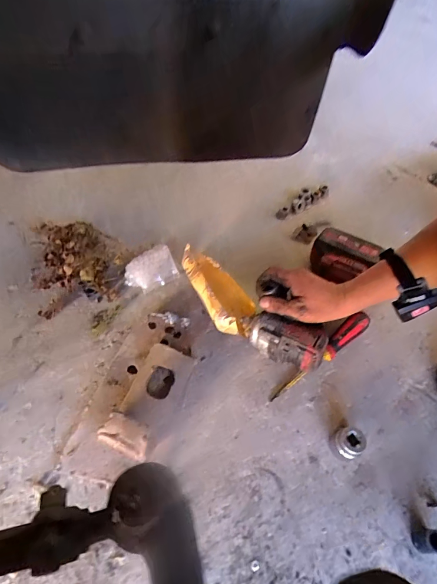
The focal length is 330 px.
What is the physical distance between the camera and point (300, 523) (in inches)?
16.51

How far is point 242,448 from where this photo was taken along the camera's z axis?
46.8 cm

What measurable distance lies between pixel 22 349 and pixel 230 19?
53.2 centimetres

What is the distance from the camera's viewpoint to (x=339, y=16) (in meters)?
0.317

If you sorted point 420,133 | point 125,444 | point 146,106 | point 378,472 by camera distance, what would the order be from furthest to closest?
point 420,133 → point 378,472 → point 125,444 → point 146,106

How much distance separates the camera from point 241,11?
0.300 meters

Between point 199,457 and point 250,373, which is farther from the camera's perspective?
point 250,373

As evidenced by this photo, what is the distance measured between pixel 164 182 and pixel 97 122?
406 mm

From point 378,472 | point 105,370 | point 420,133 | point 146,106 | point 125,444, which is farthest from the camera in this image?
point 420,133

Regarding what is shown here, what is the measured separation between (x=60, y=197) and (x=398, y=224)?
0.731 m

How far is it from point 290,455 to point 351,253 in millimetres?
343

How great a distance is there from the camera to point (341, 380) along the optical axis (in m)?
0.528

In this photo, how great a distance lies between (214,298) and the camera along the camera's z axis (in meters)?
0.539

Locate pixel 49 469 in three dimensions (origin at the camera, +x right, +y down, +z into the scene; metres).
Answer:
(-0.228, 0.240, 0.449)

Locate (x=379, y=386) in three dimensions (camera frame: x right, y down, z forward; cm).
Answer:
(25.3, 14.8, 52.3)

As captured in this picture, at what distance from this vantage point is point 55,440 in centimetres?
47.0

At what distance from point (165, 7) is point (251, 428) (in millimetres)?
483

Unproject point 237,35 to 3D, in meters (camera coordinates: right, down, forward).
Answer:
(0.018, -0.240, 0.312)

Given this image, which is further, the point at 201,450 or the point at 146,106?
the point at 201,450

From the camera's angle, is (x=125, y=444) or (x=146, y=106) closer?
(x=146, y=106)

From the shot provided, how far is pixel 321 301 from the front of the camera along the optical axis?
1.579 feet

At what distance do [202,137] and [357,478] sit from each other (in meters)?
0.489

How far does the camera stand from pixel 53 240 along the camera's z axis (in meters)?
0.592
